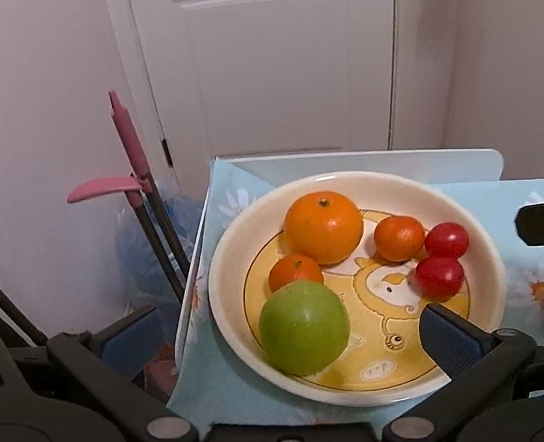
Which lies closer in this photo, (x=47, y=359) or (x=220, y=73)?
(x=47, y=359)

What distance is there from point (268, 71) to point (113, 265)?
0.726m

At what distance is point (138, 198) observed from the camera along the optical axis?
1.700ft

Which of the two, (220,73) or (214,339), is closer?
(214,339)

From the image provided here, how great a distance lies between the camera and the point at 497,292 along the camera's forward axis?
23.5 centimetres

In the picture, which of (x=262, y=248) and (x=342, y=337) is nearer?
(x=342, y=337)

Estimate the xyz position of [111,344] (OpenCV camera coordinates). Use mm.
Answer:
(-46, 35, 107)

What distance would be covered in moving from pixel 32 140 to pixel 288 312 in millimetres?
756

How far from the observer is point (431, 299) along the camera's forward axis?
272mm

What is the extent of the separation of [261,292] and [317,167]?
0.415 feet

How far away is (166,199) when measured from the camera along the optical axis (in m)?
0.902

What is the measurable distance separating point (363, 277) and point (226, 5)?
3.322ft

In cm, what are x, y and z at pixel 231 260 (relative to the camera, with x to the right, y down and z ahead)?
(-2.9, 2.8, 29.4)

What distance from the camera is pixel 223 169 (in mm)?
342

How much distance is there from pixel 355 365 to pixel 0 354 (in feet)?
0.691

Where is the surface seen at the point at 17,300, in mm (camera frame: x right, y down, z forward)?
(-487, 152, 672)

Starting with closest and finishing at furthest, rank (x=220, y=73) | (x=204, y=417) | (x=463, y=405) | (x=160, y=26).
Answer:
(x=463, y=405) < (x=204, y=417) < (x=160, y=26) < (x=220, y=73)

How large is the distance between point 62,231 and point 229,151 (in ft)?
2.248

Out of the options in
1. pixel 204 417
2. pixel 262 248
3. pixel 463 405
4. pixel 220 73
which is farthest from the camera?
pixel 220 73

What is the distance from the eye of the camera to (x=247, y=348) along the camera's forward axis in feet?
0.749

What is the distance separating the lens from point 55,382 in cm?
8.5

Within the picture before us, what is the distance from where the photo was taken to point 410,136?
4.341 ft

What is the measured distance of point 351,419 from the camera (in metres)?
0.223
